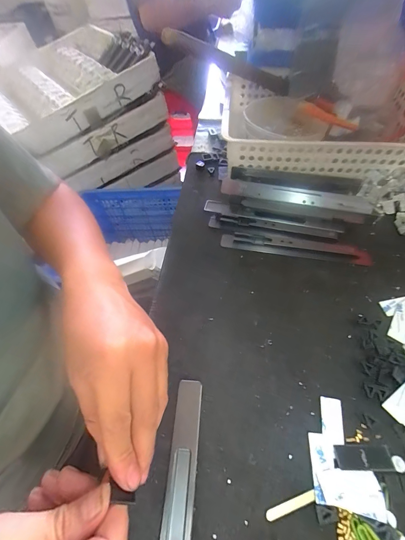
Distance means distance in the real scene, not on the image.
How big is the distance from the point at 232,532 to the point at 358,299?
0.274m

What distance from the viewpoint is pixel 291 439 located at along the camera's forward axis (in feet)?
0.804

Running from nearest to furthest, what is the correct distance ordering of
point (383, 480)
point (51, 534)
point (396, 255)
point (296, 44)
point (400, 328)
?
point (51, 534), point (383, 480), point (400, 328), point (396, 255), point (296, 44)

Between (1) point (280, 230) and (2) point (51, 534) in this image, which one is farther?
(1) point (280, 230)

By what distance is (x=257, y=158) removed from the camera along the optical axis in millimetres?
389

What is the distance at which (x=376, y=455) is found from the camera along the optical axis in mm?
233

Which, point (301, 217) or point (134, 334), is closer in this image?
point (134, 334)

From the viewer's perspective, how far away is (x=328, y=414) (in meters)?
0.254

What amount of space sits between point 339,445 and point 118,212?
821mm

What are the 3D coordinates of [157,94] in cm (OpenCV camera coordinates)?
(-15.0, -59.3, 84.0)

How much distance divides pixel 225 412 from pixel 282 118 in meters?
0.495

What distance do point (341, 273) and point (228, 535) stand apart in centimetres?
30.5

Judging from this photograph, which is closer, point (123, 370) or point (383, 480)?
point (123, 370)

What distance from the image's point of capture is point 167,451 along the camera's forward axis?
0.796 feet

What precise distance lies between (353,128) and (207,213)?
11.49 inches

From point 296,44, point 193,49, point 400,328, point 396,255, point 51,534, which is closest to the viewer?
point 51,534

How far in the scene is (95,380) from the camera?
17.3 cm

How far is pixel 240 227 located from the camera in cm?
37.9

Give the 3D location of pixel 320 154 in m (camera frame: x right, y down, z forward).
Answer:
(0.182, -0.177, 0.378)

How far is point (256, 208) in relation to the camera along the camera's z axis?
14.81 inches

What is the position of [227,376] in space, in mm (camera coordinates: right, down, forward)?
(28, 117, 278)

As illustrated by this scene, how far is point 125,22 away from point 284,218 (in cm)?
187.0

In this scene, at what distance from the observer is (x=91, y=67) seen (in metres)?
0.823
